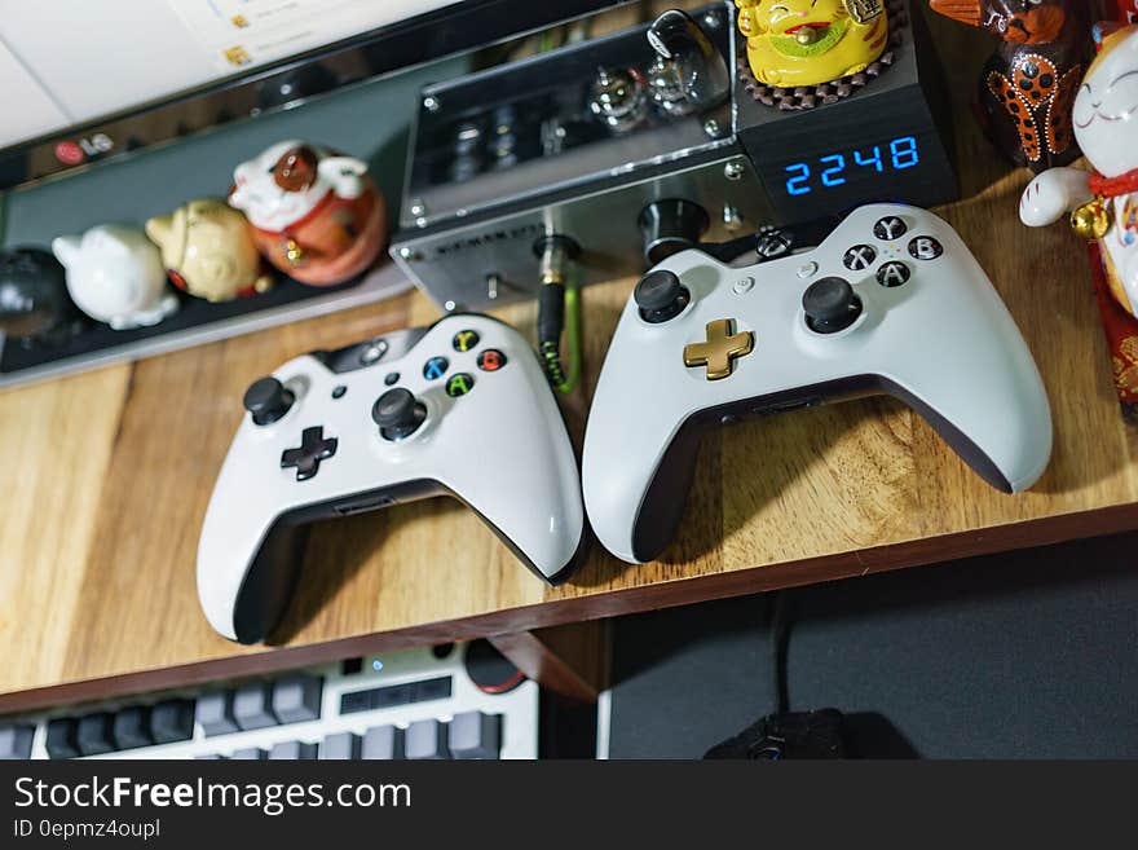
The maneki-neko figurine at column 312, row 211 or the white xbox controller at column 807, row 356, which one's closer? The white xbox controller.
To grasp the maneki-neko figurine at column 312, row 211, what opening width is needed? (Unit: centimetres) 6.5cm.
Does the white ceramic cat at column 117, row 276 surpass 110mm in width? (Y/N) N.
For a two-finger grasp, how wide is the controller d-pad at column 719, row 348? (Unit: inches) 1.0in.
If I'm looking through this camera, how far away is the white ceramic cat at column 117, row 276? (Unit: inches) 30.5in.
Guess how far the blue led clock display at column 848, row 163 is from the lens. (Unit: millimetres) 651mm.
